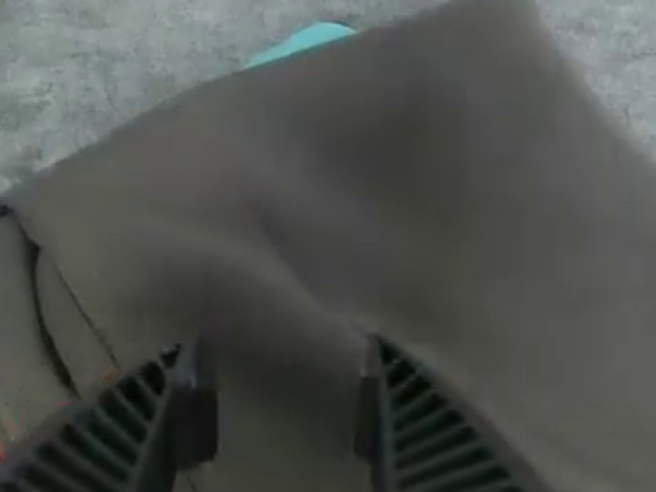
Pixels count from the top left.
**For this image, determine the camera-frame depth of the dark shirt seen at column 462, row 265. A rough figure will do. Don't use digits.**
one hundred ninety-nine millimetres

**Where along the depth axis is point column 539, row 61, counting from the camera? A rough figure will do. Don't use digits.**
two hundred twenty-two millimetres

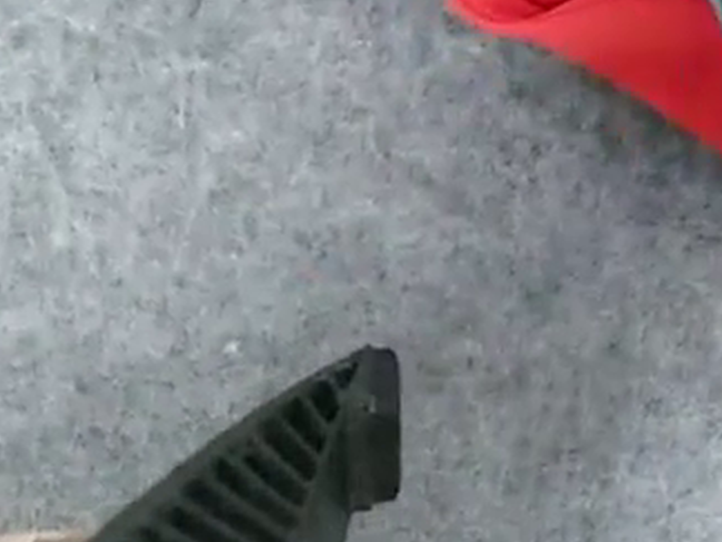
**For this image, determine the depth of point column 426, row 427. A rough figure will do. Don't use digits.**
two hundred thirty-seven millimetres

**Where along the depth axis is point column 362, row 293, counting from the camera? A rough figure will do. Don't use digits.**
two hundred thirty-one millimetres

